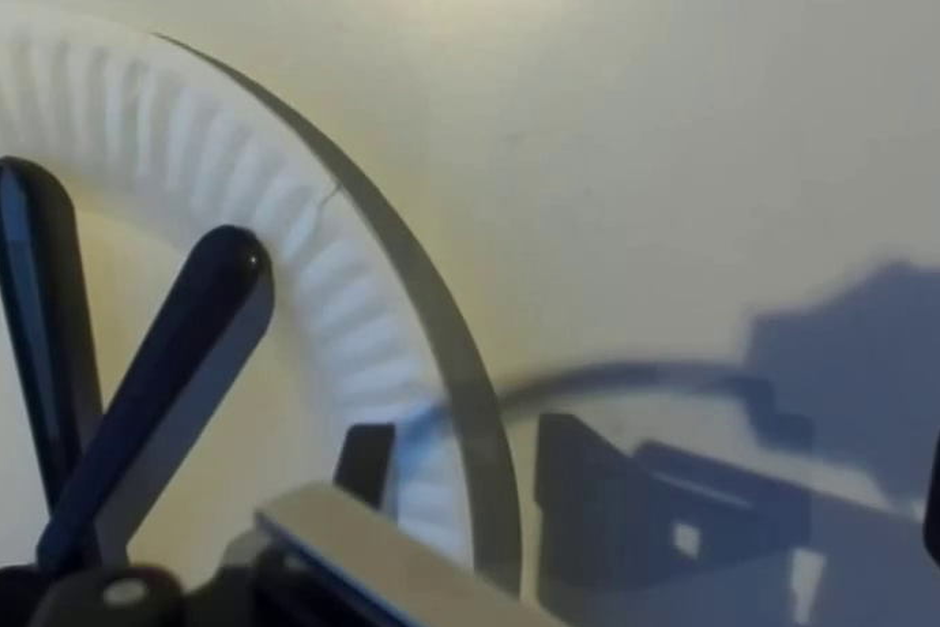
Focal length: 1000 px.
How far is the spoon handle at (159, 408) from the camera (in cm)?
22.8
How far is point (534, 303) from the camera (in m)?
0.210
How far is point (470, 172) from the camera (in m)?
0.207
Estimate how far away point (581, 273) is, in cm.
20.6
